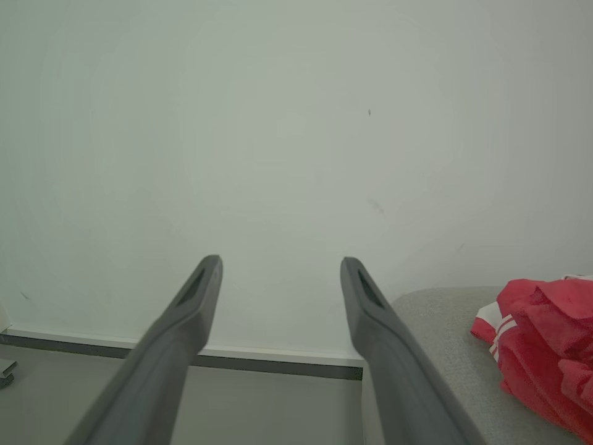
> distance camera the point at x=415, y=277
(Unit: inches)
roughly 23.9 in
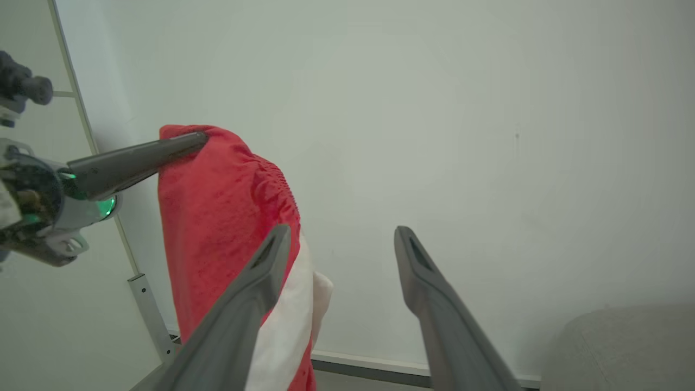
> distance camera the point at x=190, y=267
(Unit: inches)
roughly 6.4 in
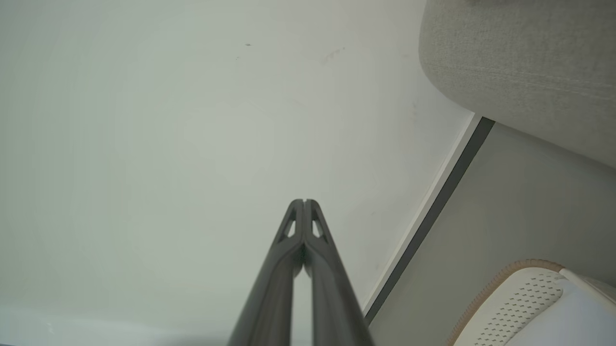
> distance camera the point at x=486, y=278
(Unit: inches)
roughly 20.0 in
